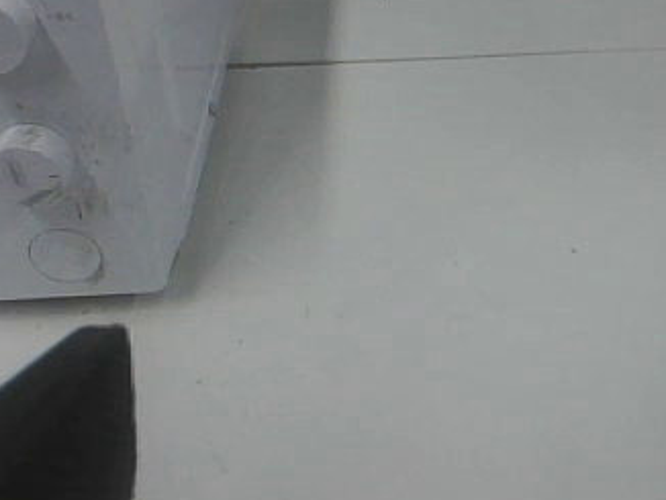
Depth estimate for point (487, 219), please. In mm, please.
604
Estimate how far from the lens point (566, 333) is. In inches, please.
20.9
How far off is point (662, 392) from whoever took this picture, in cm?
49.8
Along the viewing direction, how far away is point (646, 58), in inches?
28.6
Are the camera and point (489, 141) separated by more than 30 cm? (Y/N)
Y
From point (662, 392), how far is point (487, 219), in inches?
6.0
